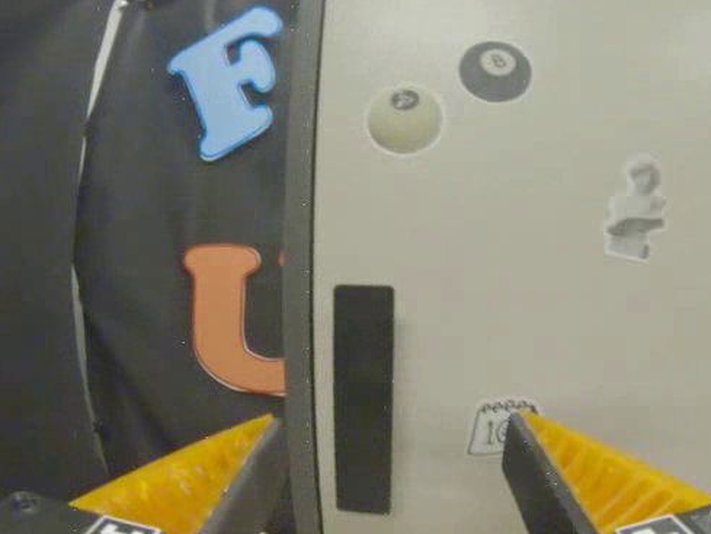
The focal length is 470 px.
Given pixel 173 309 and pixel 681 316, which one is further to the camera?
pixel 173 309

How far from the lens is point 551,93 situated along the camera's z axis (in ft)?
0.772

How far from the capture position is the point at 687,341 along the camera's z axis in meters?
0.214

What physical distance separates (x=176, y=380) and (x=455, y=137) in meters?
0.787

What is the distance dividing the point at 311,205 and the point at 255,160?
0.556m

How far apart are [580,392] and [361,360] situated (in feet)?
0.411

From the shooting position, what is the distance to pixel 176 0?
0.879 metres

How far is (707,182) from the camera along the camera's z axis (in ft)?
0.691

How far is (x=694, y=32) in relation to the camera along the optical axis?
206mm

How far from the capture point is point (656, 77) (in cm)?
21.7

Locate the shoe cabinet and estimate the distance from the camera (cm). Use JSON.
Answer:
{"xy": [588, 317], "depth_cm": 23.1}

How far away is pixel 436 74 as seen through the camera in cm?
25.4

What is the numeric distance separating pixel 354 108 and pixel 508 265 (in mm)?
139

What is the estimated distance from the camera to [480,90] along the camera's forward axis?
24.6cm

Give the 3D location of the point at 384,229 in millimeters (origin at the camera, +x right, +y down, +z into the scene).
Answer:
(16, -24, 260)

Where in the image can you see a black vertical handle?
(361,399)

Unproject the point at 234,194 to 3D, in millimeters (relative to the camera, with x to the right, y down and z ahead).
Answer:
(-212, -143, 791)

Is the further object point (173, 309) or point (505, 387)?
point (173, 309)
